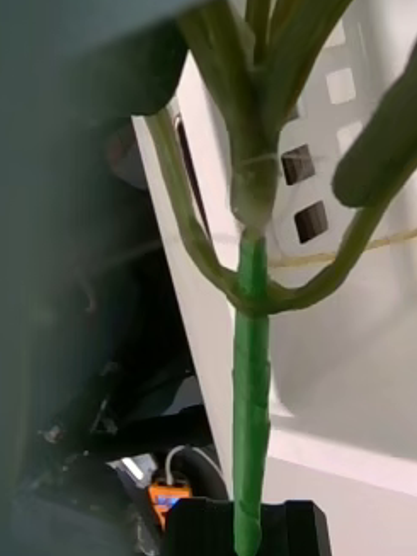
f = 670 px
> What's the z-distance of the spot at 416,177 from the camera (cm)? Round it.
30 centimetres
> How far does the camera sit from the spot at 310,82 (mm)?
273 millimetres
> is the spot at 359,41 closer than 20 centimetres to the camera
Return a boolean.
false
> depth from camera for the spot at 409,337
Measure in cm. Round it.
30 centimetres
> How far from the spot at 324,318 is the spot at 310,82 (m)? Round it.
0.10 metres
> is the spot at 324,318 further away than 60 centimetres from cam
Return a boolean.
false
